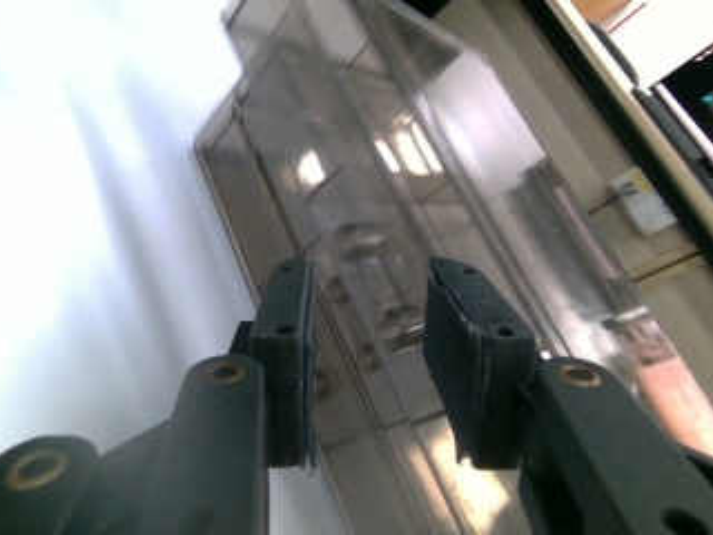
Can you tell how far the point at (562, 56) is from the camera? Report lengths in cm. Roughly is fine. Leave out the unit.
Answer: 153
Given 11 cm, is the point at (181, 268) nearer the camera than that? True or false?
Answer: False.
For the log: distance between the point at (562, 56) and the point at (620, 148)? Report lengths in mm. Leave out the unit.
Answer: 347
